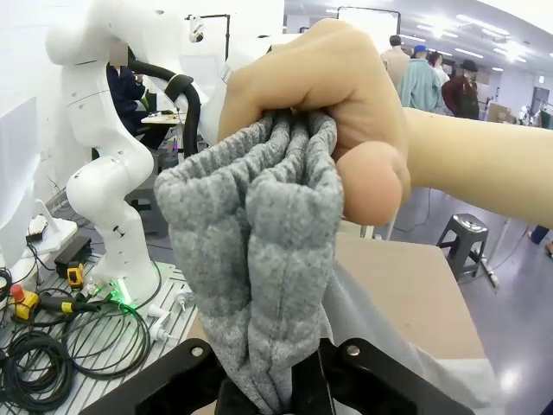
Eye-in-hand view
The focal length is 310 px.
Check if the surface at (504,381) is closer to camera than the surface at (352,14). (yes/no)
yes

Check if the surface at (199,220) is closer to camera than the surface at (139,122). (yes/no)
yes

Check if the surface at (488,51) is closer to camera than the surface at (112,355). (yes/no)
no

